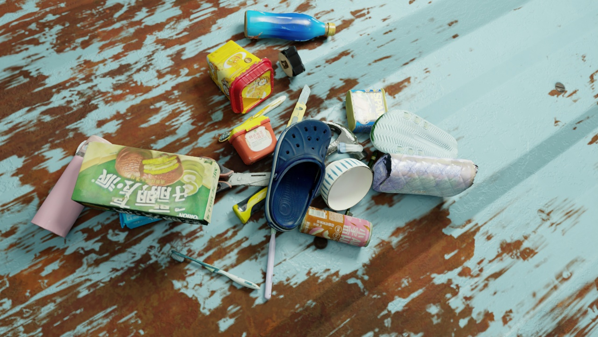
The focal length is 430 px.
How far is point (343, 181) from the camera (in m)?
0.874
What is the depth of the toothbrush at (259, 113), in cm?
96.3
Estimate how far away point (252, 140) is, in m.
0.875
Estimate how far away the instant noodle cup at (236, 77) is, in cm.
94.5
